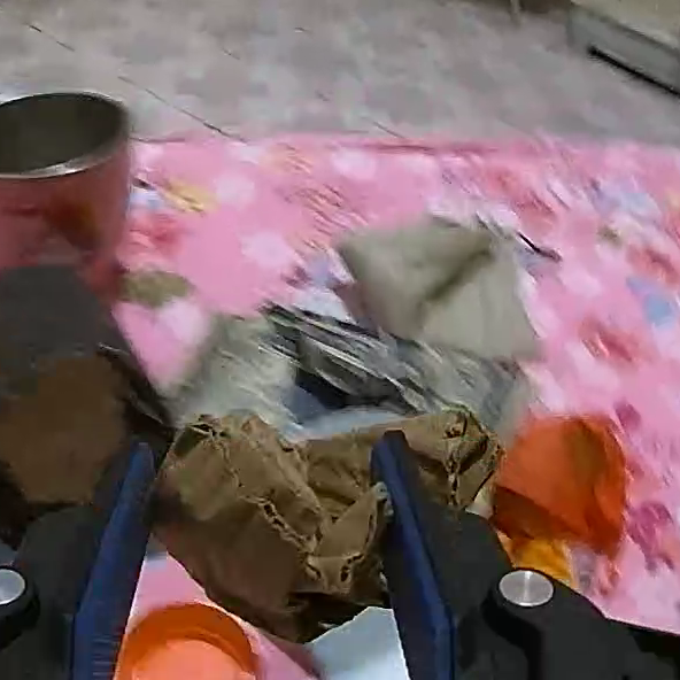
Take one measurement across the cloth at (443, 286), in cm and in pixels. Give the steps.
Physical size: about 7.3 cm
Endpoints: (350, 274), (520, 296)
Size in pixels = sqrt((520 - 350)^2 + (296 - 274)^2) = 171 px
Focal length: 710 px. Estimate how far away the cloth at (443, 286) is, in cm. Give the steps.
Depth = focal length * physical size / size in pixels = 710 * 7.3 / 171 = 30.3 cm
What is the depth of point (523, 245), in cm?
34.5
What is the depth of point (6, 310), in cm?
20.6
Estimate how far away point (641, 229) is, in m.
0.36
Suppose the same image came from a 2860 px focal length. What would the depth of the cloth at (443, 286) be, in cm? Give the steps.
Depth = focal length * physical size / size in pixels = 2860 * 7.3 / 171 = 122.1 cm
